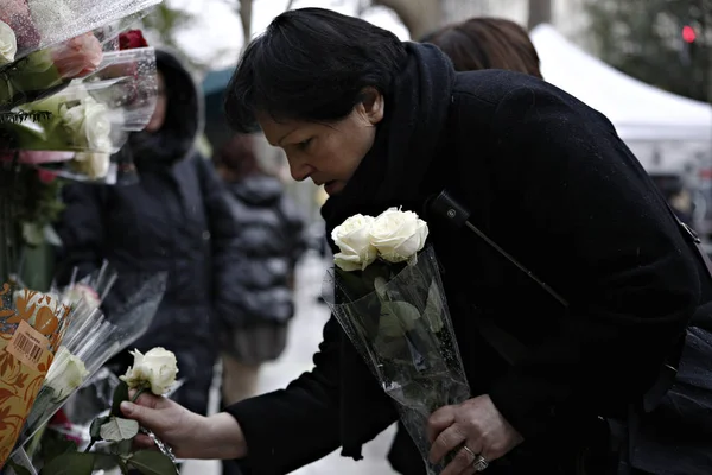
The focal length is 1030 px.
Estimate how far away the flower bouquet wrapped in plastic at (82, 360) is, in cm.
196.5
